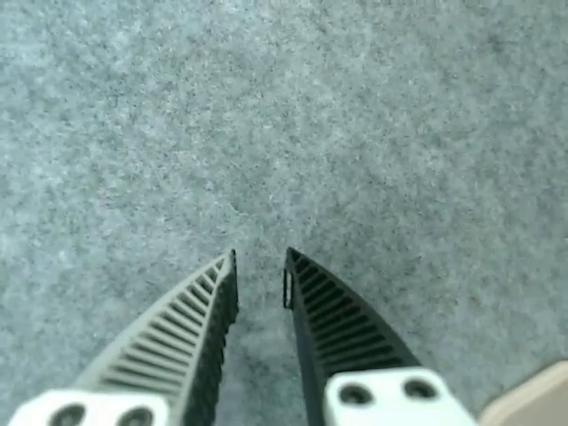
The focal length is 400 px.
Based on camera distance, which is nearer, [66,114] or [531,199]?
[66,114]

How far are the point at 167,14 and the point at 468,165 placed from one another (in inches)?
5.34

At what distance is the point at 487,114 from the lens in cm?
17.7

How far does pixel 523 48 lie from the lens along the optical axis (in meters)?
0.19

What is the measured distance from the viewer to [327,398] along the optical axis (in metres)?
0.07

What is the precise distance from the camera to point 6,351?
13.1 cm

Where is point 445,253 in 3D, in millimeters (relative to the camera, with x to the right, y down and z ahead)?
(67, 16, 166)

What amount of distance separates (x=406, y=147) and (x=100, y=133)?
0.12m

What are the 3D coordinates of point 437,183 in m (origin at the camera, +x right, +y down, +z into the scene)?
(0.065, -0.013, 0.168)

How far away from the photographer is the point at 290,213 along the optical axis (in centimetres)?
15.3

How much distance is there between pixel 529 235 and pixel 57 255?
0.19 metres

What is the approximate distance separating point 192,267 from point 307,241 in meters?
0.04

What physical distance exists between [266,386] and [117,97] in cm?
11.7

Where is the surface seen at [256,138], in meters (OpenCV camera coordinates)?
(-0.010, -0.030, 0.153)

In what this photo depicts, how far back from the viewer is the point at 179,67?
0.491 feet

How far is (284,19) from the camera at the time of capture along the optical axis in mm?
160

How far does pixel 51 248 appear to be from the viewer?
0.14 metres

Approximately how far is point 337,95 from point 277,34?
0.03 meters

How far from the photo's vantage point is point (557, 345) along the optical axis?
17.3 cm

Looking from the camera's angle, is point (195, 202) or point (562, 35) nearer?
point (195, 202)

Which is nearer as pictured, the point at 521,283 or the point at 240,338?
the point at 240,338
